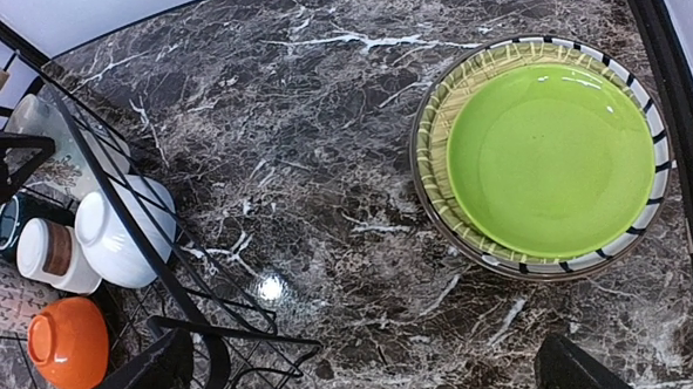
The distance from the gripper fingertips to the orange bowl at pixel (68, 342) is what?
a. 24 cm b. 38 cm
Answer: b
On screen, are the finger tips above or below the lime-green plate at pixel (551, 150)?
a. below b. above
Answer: a
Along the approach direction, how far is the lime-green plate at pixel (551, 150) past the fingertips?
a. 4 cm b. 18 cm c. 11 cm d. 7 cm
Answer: b
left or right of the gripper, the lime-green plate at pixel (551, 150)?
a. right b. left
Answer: a
